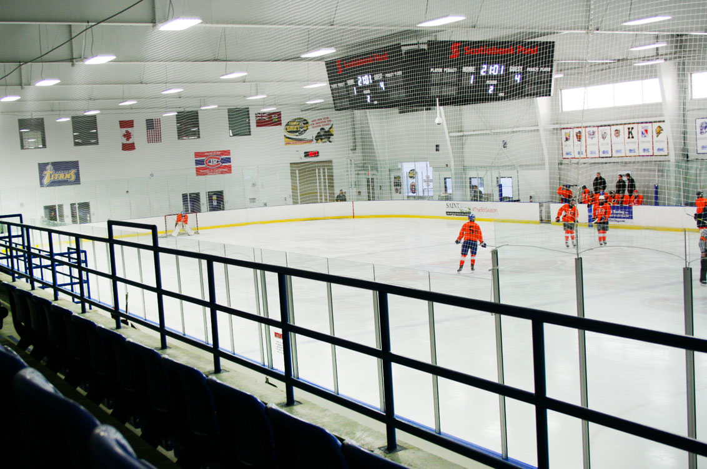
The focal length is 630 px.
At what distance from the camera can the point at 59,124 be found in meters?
29.7

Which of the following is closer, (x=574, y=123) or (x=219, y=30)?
(x=219, y=30)

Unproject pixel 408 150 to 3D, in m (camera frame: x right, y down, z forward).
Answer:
(2.65, -4.03, 30.17)

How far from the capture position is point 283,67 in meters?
24.6

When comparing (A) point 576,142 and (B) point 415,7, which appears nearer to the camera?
(B) point 415,7

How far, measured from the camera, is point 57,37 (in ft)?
51.7

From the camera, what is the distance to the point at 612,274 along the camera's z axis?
571 inches

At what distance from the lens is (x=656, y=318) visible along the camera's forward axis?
10.6 m

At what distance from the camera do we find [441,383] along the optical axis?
775 cm

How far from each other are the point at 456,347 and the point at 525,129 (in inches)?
818

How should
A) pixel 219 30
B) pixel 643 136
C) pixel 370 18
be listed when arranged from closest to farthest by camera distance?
pixel 370 18 → pixel 219 30 → pixel 643 136

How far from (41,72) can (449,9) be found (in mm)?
12545

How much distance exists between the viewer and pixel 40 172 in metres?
29.0

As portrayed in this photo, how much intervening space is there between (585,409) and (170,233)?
93.2ft

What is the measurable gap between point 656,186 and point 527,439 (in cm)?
1858

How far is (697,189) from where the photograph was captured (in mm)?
20344

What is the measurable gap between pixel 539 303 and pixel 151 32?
1258 centimetres

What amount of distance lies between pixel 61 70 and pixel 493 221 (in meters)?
16.9

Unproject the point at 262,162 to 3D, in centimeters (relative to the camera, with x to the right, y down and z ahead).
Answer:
(-494, -388, 3419)

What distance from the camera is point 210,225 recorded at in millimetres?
31250

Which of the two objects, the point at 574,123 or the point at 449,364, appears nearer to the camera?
the point at 449,364

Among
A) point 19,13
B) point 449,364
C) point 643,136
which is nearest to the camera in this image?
point 449,364

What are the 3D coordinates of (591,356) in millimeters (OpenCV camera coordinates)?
(3062, 1573, 8109)
